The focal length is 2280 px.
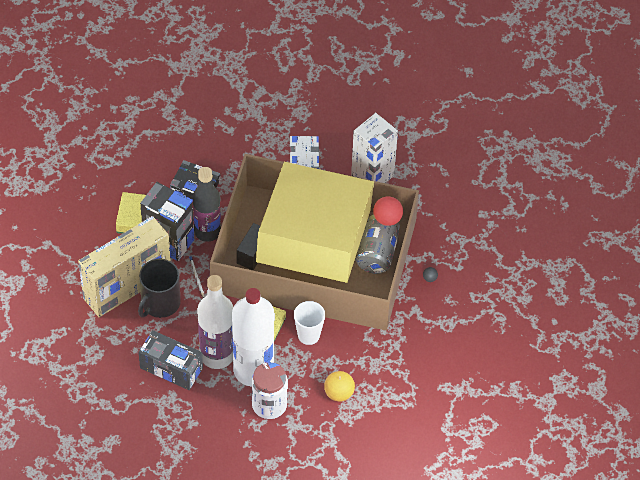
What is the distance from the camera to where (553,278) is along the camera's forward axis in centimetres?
509.3

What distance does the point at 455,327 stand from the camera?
5019mm

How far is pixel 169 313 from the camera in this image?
5.011m

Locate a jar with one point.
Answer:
[269, 390]

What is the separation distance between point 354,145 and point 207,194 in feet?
1.207

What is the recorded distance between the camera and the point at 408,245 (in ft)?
16.746

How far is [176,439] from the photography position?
15.929ft

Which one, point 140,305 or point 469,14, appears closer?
point 140,305

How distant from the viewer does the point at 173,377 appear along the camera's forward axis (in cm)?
490.5

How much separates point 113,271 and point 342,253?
1.621 ft

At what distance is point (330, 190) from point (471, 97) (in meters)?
0.524

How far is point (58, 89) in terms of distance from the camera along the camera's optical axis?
17.549 feet

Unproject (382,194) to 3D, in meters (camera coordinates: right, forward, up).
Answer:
(0.140, 5.108, 0.102)

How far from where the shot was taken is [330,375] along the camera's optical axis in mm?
4888

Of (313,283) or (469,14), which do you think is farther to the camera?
(469,14)

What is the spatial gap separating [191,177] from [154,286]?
28.8cm

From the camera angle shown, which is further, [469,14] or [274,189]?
[469,14]

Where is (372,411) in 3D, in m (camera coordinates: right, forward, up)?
(0.113, 4.901, -0.368)
